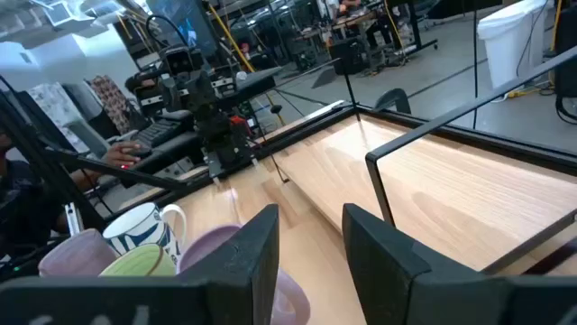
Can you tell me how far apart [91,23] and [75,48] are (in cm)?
39.2

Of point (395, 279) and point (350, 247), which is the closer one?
point (395, 279)

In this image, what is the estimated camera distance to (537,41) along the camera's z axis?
2155mm

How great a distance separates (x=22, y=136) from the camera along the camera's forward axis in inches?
23.51

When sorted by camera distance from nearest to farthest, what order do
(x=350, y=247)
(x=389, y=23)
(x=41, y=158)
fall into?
1. (x=350, y=247)
2. (x=41, y=158)
3. (x=389, y=23)

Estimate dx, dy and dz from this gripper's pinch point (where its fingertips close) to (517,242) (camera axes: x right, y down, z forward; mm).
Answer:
(183, 46, 133)

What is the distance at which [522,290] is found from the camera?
0.118 ft

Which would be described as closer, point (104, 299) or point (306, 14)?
point (104, 299)

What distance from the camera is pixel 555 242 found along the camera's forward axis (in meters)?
0.249

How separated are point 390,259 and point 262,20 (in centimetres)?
460.0

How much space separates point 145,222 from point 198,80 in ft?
0.882

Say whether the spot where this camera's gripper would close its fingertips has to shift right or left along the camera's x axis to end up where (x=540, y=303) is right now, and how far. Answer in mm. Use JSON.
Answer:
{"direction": "right", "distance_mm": 21}

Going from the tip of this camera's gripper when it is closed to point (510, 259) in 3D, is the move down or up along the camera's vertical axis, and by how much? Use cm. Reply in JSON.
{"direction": "down", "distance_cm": 5.9}

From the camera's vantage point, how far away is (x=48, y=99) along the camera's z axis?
3.008 meters

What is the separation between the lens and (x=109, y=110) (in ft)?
11.753

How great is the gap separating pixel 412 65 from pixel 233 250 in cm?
455.3

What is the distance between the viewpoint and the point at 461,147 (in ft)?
1.529

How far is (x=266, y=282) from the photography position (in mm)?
78

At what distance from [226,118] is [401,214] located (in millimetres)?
494

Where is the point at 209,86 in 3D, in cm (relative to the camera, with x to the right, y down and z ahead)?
(-14.4, -14.8, 55.4)

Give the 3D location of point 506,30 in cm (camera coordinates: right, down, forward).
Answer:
(155.1, -94.7, 205.1)

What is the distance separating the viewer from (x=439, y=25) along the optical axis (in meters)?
5.219

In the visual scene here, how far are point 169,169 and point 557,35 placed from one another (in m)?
2.253

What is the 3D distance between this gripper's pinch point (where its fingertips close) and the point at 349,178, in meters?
0.335

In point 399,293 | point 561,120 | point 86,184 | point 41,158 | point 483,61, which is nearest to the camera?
point 399,293

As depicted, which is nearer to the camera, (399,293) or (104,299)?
(104,299)

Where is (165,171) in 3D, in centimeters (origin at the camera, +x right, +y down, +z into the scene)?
(-42.1, 2.5, 102.3)
